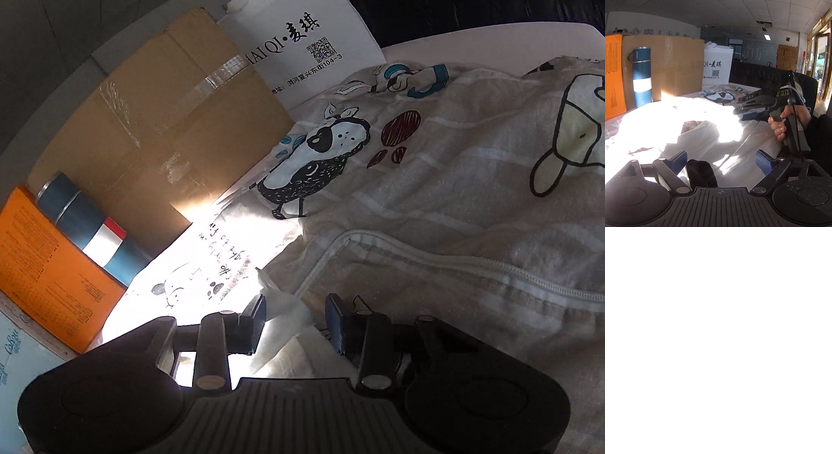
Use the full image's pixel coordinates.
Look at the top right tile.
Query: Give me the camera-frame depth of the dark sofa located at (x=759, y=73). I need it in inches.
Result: 64.9 in
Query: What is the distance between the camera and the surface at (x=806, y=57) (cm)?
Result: 363.6 cm
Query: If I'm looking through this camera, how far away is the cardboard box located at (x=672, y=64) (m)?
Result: 0.505 m
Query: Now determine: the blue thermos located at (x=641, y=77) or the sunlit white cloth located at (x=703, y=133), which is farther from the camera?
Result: the blue thermos
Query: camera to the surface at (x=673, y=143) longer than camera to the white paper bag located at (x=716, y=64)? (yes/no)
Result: no
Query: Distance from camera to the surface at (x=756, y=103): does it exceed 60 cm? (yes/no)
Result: no
